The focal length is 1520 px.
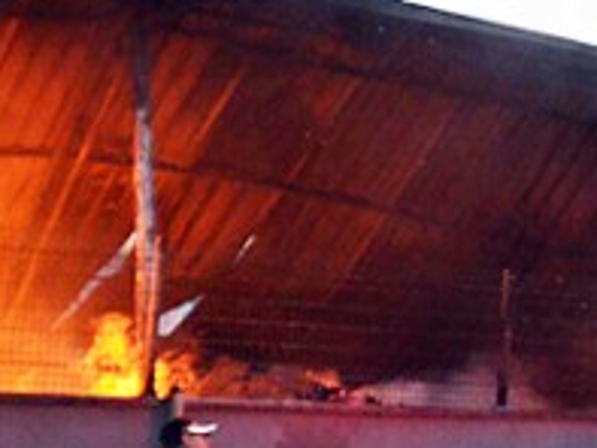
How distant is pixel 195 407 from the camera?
985 centimetres

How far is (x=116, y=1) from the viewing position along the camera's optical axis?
1098 cm

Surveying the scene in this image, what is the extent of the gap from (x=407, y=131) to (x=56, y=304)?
319 cm

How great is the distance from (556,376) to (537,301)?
725 mm

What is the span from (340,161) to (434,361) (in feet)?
6.36

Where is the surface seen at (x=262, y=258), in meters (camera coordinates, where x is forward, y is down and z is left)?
(12.88, 0.29, 0.29)

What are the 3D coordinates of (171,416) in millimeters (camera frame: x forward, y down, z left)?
(9750, 1218, 794)

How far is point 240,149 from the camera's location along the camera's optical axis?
1221 cm

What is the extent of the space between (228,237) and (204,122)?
1.18 m

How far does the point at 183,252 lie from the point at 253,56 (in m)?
1.83

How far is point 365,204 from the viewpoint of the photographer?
12942 mm

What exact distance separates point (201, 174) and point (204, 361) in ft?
5.46

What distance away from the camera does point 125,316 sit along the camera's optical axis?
11458mm

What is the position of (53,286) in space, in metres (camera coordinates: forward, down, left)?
(11.65, 0.47, 1.79)

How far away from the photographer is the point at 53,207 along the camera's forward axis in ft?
39.4

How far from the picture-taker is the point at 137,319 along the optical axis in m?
10.1

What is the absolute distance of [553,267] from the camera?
45.9ft

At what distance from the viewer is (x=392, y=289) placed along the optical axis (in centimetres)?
1231
